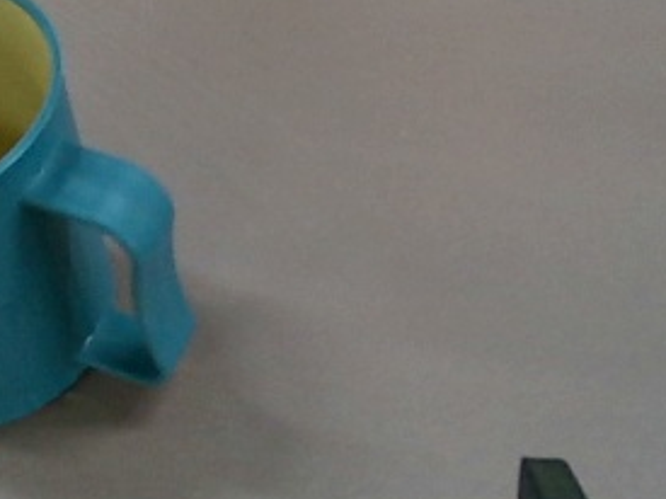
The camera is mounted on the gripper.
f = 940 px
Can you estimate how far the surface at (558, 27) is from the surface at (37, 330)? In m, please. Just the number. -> 0.23
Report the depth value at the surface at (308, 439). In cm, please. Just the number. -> 26
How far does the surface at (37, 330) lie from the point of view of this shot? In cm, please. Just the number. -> 23
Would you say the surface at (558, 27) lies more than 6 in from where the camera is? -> yep
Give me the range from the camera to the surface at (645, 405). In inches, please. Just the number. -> 10
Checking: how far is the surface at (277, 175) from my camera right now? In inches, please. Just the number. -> 12
